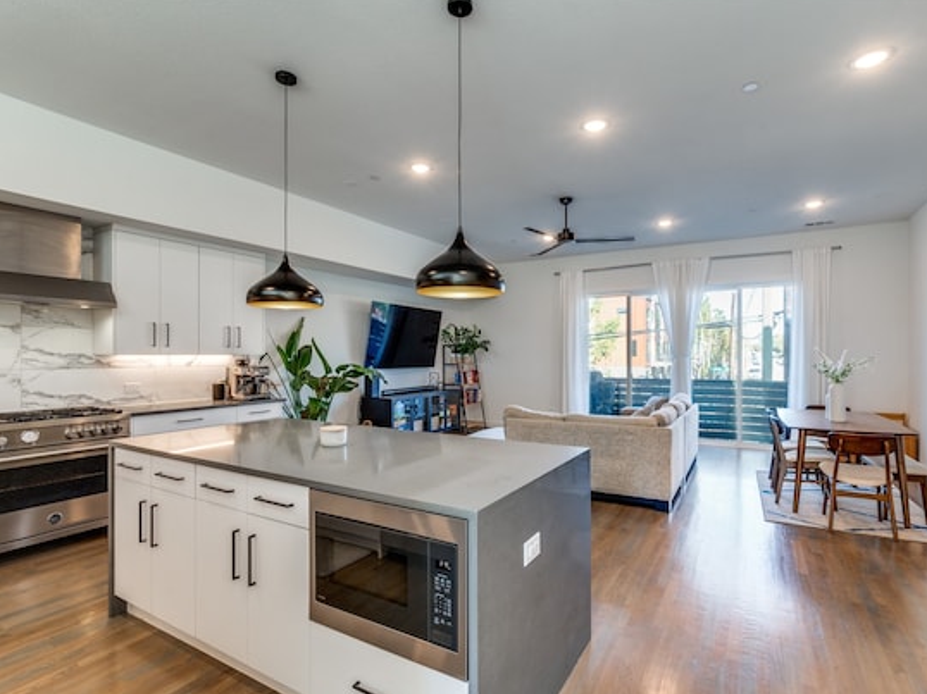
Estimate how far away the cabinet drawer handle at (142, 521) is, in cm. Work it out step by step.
Endpoints: (142, 499), (142, 543)
Physical size ≈ 21.7 cm
Apparent size = 543 − 499 = 44 px
Focal length ≈ 470 px
Distance from the camera = focal length × physical size / apparent size = 470 × 21.7 / 44 = 231.8 cm
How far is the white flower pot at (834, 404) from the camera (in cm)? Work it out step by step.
Endpoints: (834, 382), (836, 422)
Physical size ≈ 34.3 cm
Apparent size = √((836 − 834)² + (422 − 382)²) = 40 px
Distance from the camera = focal length × physical size / apparent size = 470 × 34.3 / 40 = 403.0 cm
